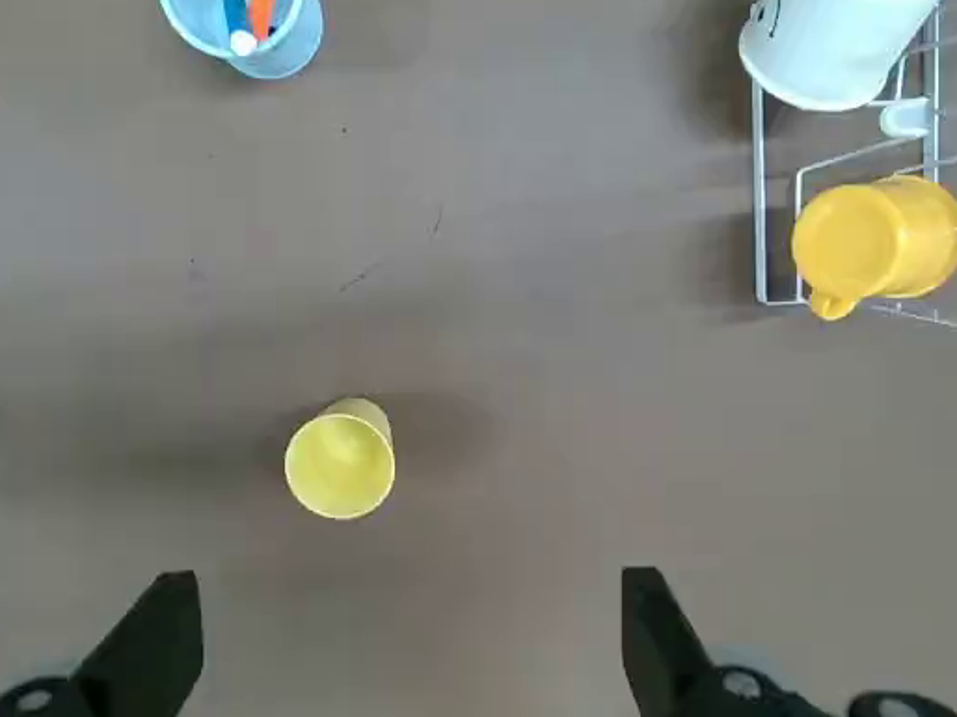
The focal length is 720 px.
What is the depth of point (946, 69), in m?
0.528
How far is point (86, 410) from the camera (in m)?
0.579
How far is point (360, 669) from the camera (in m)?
0.615
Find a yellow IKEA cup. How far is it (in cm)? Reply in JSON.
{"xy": [887, 237], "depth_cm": 39.3}
